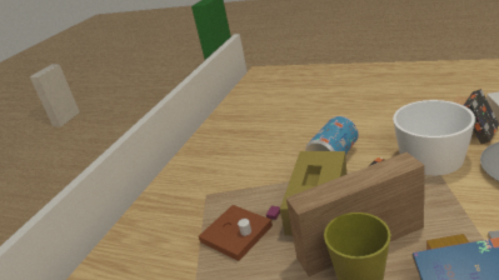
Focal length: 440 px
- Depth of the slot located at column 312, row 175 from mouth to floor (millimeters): 19
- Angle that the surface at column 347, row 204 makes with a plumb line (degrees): 1
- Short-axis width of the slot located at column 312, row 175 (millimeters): 28
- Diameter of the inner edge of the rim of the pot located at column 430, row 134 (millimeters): 133
